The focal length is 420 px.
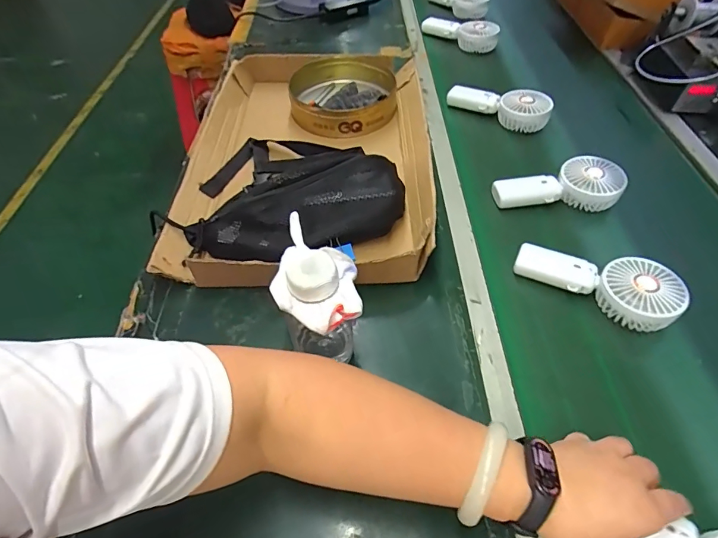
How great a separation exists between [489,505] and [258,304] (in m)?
0.322

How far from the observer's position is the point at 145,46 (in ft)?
7.029

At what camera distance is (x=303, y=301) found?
0.351m

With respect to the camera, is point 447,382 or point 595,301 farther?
point 595,301

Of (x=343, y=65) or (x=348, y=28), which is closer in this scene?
(x=343, y=65)

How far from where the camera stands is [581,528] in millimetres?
289

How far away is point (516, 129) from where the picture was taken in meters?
0.743

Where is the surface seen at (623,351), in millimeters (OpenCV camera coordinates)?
(302, 95, 475)

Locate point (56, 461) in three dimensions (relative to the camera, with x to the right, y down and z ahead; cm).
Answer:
(-13.3, 8.5, 18.3)

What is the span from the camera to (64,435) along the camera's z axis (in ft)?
0.614

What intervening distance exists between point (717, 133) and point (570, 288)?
0.539 metres

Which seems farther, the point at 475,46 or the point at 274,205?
the point at 475,46

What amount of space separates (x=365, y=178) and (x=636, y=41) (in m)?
0.743

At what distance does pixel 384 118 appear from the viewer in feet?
2.328

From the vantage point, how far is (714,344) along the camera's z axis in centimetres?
47.5

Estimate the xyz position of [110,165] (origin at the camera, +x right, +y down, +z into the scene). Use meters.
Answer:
(-1.031, -0.427, 1.727)

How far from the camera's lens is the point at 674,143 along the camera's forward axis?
0.722 meters

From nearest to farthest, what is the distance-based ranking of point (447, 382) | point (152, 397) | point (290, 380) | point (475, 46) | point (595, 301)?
point (152, 397) → point (290, 380) → point (447, 382) → point (595, 301) → point (475, 46)

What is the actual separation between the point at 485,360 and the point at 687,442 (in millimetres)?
206

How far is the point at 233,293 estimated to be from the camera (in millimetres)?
508

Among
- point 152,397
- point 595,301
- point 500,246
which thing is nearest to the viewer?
point 152,397

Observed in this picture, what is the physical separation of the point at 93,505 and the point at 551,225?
60.7cm

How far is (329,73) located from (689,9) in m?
0.682
